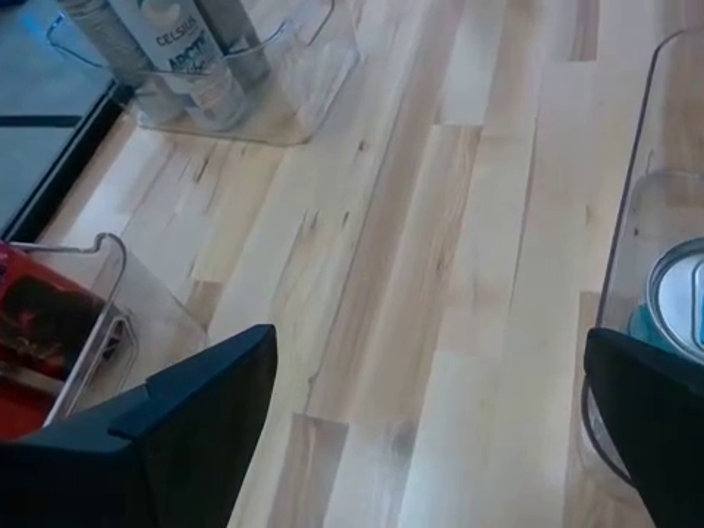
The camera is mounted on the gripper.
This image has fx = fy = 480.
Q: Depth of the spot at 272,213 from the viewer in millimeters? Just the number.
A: 412
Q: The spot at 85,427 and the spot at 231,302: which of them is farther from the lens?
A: spot at 231,302
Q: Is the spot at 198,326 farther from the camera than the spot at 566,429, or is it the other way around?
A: spot at 198,326
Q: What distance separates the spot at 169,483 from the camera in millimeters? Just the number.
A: 67
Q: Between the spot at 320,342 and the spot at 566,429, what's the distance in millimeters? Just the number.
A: 168
